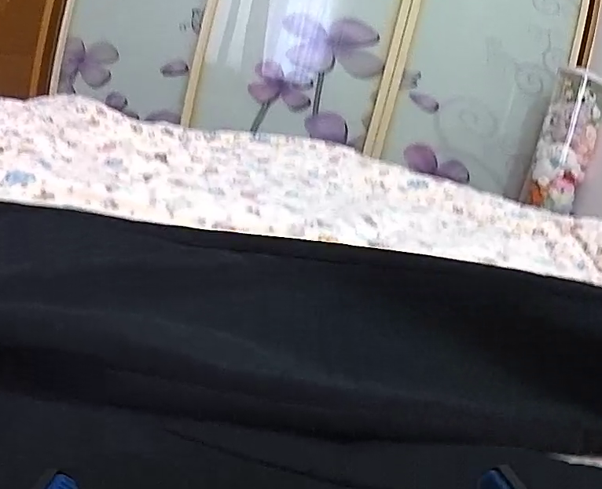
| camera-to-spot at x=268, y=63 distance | 82.8 inches |
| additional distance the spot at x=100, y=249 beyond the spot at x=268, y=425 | 4.1 inches |
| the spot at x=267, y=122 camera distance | 85.7 inches |
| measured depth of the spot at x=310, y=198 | 33.4 inches |
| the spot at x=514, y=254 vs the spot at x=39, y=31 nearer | the spot at x=514, y=254 |
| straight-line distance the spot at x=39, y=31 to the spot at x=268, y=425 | 98.1 inches |
